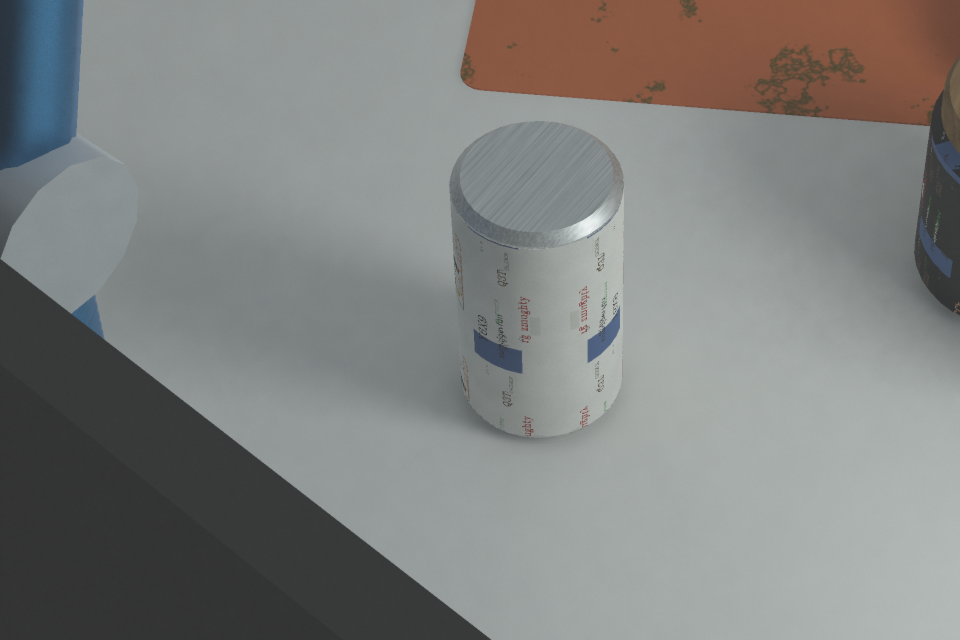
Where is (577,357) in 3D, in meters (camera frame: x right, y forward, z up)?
(0.038, 1.044, -0.015)

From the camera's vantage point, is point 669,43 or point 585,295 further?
point 669,43

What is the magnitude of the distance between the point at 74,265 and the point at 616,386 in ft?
0.819

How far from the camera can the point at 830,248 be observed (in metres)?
1.144

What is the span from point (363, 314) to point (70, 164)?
0.800 ft

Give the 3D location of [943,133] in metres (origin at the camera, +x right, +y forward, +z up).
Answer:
(0.185, 1.068, 0.074)

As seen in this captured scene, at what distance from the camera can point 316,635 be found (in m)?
0.544

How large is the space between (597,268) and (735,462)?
0.368 feet

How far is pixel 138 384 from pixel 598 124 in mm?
639

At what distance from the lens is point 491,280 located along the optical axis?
101.3 centimetres

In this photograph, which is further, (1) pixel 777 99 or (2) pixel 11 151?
(1) pixel 777 99

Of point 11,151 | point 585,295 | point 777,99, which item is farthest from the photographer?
point 777,99

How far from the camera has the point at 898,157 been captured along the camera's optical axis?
1178mm

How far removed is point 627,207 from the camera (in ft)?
3.818

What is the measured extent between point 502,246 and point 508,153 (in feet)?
0.140

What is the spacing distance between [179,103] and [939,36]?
0.348 metres

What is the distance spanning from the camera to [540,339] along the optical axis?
3.382ft

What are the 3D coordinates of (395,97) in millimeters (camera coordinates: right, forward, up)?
(-38, 1213, 101)

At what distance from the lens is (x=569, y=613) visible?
40.40 inches

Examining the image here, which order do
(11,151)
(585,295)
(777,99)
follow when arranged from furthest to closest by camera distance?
(777,99)
(585,295)
(11,151)

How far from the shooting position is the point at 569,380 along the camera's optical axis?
3.453ft

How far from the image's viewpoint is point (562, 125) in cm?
102.6
